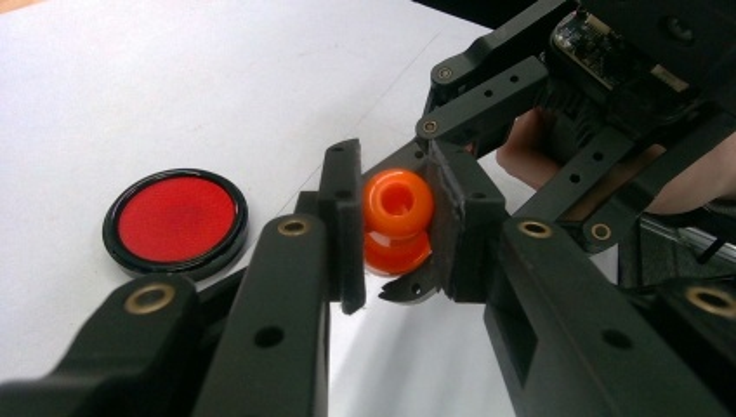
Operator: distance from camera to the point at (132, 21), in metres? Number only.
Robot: 0.325
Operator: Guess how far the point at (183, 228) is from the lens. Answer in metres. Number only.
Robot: 0.191
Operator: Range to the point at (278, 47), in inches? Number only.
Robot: 13.3
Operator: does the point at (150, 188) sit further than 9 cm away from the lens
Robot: Yes.
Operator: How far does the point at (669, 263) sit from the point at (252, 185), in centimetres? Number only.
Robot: 141.9
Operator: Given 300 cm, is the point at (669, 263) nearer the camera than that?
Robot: Yes.
